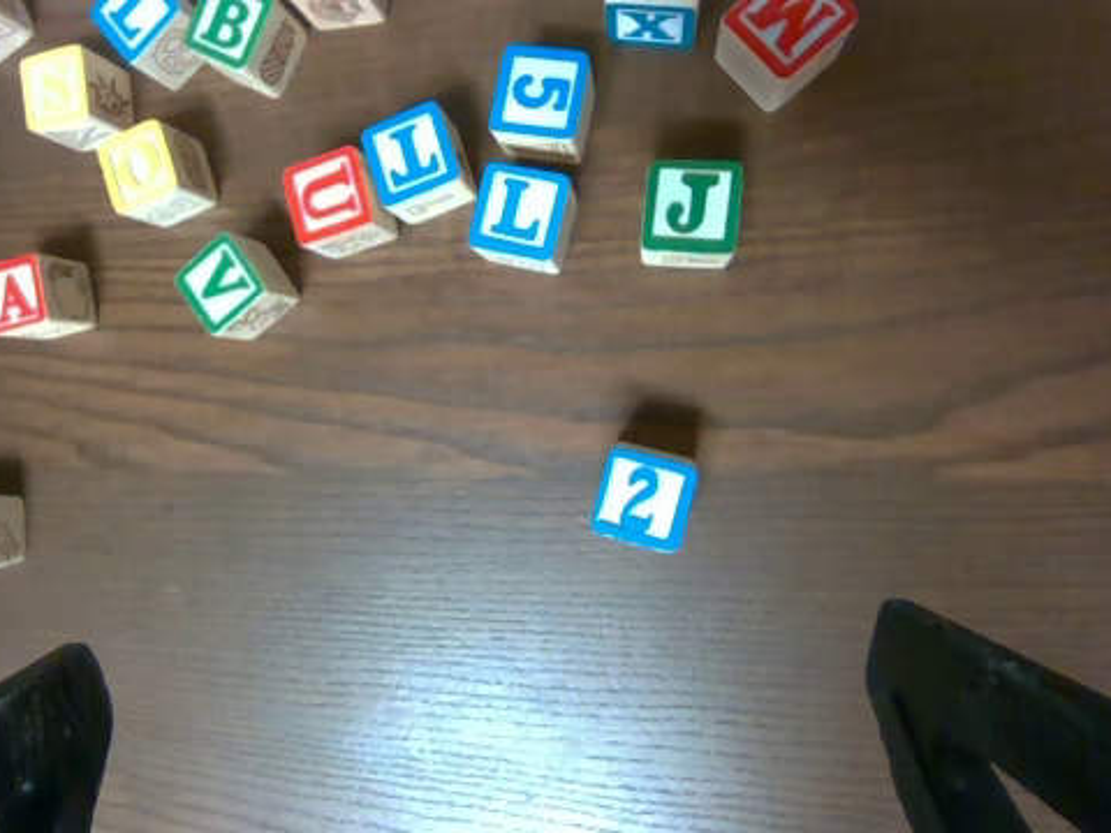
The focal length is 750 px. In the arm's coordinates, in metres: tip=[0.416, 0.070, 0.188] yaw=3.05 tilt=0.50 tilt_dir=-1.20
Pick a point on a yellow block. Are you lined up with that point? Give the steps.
Yellow block: pixel (133, 151)
Spot straight below the gripper: (586, 515)
Gap right in the image ≈ -0.173 m
Gap up in the image ≈ 0.140 m
Image right, in the arm's axes = (cos(yaw), sin(yaw)) = (cos(3.05), sin(3.05)) = (-0.996, 0.091)
Image up, in the arm's axes = (-sin(yaw), cos(yaw)) = (-0.091, -0.996)
Move = gap right × image right + gap up × image up = -0.173 × (-0.996, 0.091) + 0.140 × (-0.091, -0.996) = (0.160, -0.155) m
New position = tip + move = (0.416, 0.070) + (0.160, -0.155) = (0.576, -0.085) m
Length of the move = √(0.160² + (-0.155)²) = 0.223 m
Lined up (within 0.02 m)? 0.223 ≥ 0.02, so no
